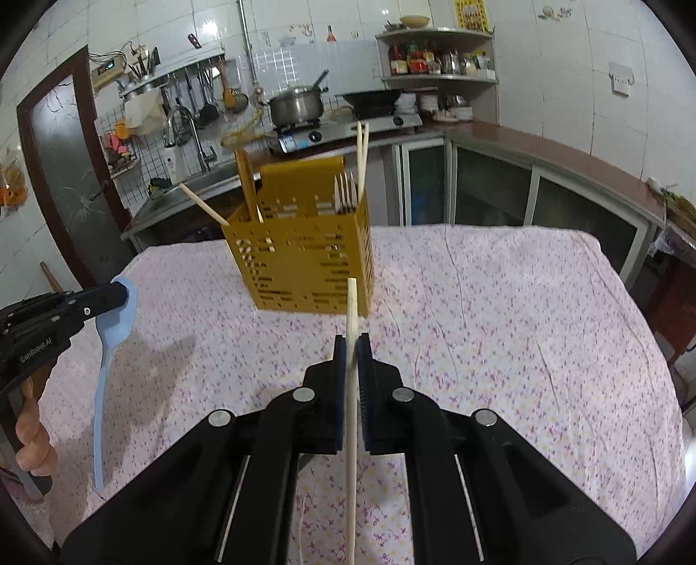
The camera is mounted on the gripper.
Operator: Relative to the camera, is point (534, 140) nearer than point (409, 344)?
Robot: no
Operator: How far from the camera would you say point (423, 72) is?
Robot: Somewhere near 47.7 inches.
Operator: Please determine whether point (429, 69) is closer to the camera than point (486, 231).
Robot: no
